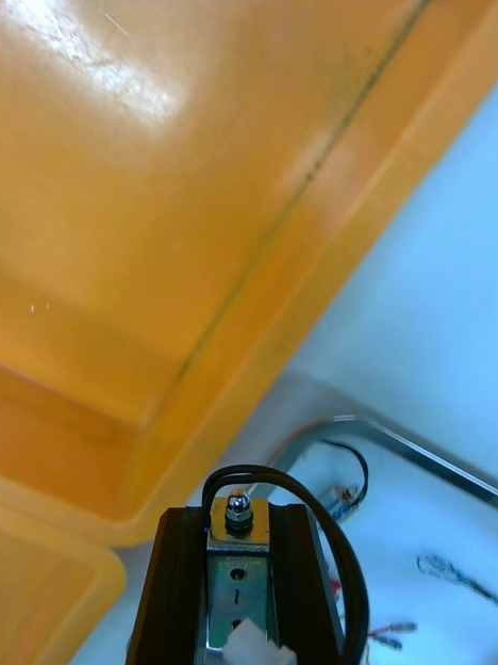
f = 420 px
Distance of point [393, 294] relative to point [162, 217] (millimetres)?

130

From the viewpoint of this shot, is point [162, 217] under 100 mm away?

no

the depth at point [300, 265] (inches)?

6.5

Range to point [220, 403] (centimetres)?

17.2

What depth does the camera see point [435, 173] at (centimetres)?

20.8

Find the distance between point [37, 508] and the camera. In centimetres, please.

18.7

